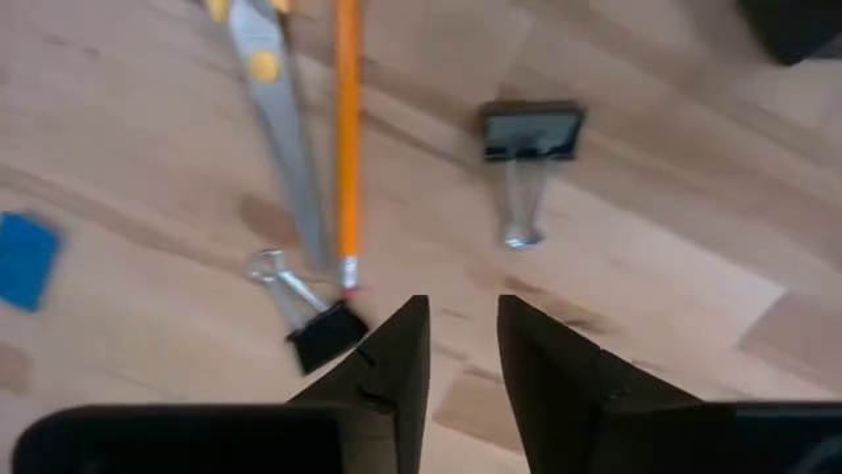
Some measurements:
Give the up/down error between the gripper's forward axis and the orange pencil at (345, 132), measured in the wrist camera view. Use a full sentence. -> In the gripper's frame, the orange pencil at (345, 132)'s up/down displacement from the approach line is 38 mm up.
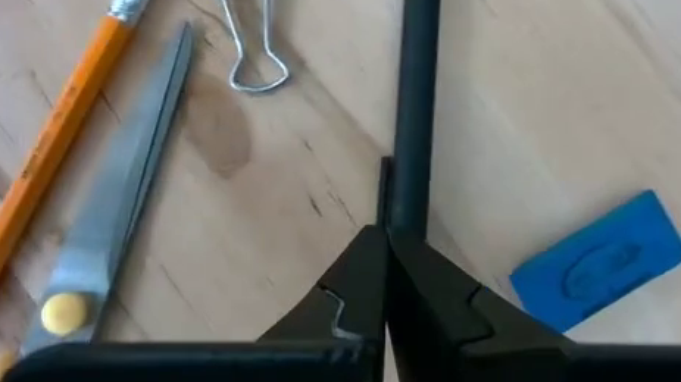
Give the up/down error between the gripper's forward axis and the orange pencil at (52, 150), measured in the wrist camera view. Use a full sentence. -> In the gripper's frame, the orange pencil at (52, 150)'s up/down displacement from the approach line is 18 mm up.
